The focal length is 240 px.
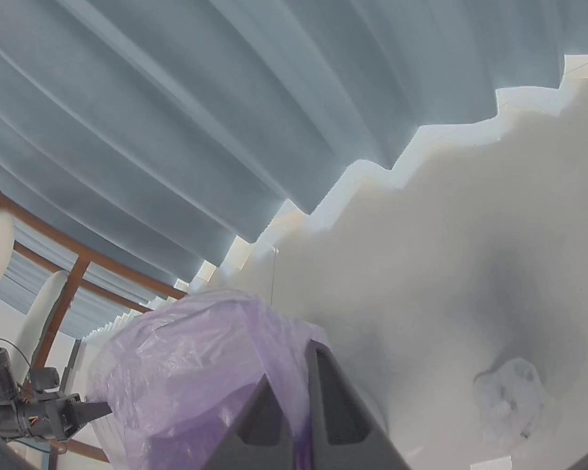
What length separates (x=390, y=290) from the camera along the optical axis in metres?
0.37

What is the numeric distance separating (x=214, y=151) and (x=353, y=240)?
35.9 centimetres

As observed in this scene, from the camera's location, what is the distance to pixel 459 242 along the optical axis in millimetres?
321

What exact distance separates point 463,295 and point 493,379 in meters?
0.12

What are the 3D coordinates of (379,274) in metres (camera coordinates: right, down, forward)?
(0.143, 0.068, 0.395)

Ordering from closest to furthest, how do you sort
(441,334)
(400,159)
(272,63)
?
1. (441,334)
2. (272,63)
3. (400,159)

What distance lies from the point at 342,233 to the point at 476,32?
1.419ft

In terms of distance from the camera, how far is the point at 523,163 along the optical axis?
0.28 meters

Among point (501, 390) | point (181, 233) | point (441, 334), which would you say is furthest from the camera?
point (181, 233)

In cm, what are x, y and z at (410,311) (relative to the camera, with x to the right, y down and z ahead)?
(17.1, 11.5, 32.9)

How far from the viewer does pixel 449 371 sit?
9.89 inches

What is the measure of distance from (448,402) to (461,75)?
490 mm

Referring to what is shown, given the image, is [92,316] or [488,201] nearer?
[488,201]

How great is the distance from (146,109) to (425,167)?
0.57m

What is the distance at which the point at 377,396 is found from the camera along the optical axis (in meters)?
0.30

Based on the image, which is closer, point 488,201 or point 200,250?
point 488,201

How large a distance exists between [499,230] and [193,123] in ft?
1.94

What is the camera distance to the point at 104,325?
1.55m

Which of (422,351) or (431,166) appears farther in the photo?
(431,166)

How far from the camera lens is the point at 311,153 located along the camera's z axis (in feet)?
1.63

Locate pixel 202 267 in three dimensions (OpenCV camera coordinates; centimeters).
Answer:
(-33.7, 12.1, 86.3)

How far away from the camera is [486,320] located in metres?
0.25

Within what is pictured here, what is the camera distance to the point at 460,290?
11.45 inches
